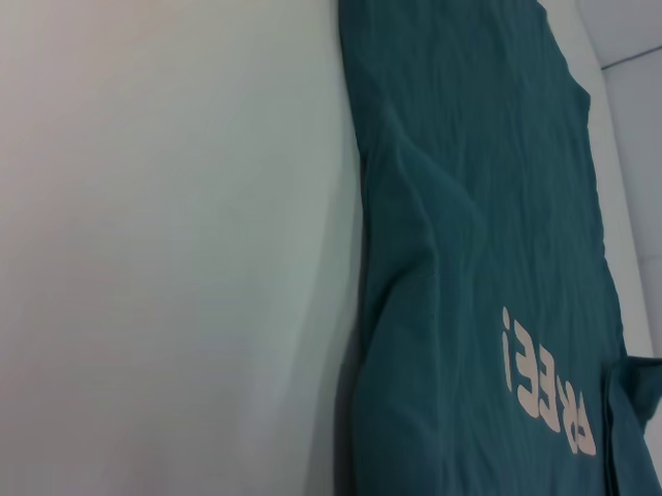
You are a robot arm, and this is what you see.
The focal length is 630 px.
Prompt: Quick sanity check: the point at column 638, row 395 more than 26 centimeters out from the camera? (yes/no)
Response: Yes.

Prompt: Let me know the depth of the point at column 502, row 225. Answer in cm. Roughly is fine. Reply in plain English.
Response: Around 40 centimeters.

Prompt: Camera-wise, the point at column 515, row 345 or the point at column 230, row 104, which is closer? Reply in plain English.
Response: The nearer one is the point at column 230, row 104.

